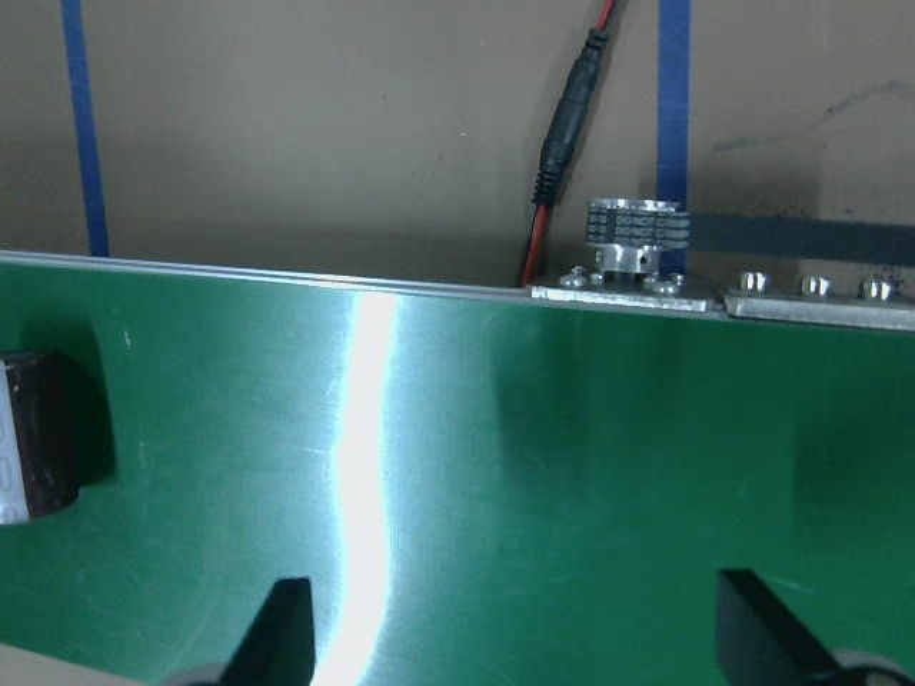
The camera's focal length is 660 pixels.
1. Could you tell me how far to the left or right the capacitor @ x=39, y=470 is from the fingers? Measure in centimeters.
15.0 cm to the left
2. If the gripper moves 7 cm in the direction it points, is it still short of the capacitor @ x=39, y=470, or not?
nope
